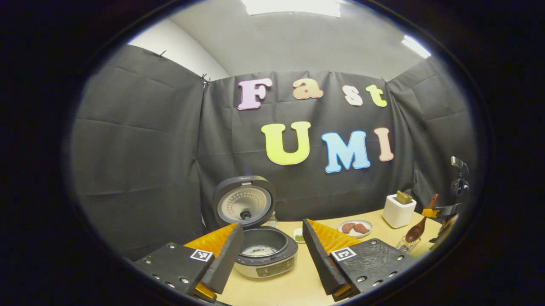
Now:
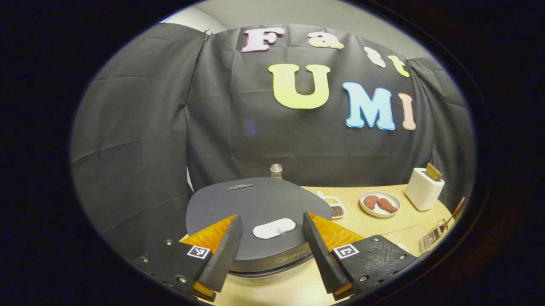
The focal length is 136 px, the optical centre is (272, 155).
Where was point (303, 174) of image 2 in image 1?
[294, 213]
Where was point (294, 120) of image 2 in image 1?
[284, 172]
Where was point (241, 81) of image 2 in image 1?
[240, 141]
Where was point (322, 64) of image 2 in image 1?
[304, 120]
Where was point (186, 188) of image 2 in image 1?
[201, 225]
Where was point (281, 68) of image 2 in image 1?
[271, 128]
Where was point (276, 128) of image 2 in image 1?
[270, 180]
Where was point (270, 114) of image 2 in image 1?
[265, 169]
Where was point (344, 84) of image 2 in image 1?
[323, 136]
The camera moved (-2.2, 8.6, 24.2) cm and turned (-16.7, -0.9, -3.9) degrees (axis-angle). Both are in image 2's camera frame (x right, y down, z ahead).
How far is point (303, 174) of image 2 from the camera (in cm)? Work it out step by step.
Same point in image 1: (294, 213)
Lens distortion: too large to triangulate
Depth ≈ 76.1 cm
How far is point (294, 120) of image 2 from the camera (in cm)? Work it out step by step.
Same point in image 1: (284, 172)
Lens distortion: too large to triangulate
Depth ≈ 69.8 cm
